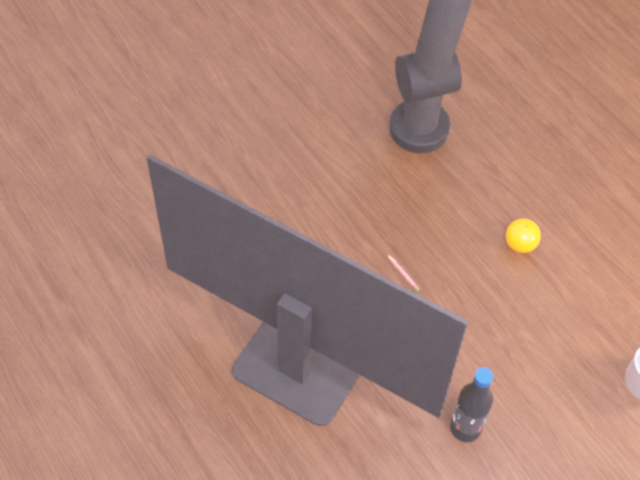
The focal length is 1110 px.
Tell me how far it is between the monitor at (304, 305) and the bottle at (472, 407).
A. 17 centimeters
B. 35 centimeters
B

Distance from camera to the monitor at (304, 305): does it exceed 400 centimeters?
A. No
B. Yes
A

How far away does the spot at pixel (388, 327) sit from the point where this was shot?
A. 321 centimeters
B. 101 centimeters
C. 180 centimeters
C

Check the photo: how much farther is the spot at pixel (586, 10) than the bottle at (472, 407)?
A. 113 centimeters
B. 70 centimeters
B

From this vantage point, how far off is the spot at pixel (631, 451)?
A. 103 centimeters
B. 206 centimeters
B

